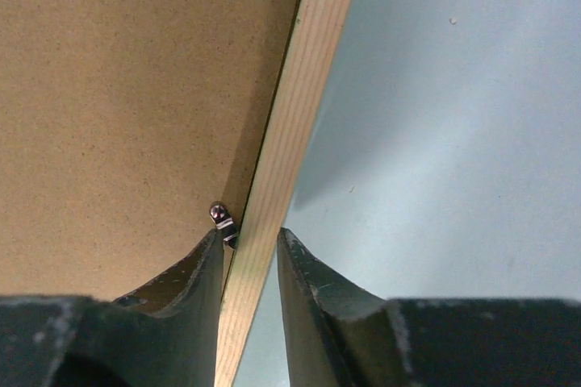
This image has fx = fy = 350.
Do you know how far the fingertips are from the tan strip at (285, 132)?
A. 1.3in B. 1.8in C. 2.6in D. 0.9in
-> B.
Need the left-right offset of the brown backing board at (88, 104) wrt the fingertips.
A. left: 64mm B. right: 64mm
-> A.
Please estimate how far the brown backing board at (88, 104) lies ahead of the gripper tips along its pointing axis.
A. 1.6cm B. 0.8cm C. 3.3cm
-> C.
